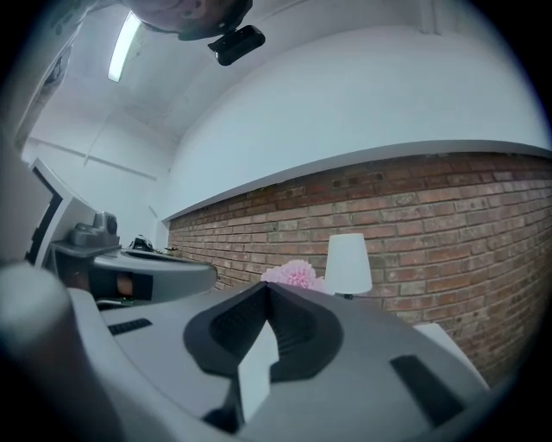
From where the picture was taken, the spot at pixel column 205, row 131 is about 1249 mm away.
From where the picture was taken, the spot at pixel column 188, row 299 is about 63 mm away.
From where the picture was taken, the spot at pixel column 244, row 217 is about 842 mm away.
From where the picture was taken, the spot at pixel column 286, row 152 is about 556 mm away.
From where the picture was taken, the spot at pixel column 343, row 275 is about 329 mm away.
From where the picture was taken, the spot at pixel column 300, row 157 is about 513 mm away.
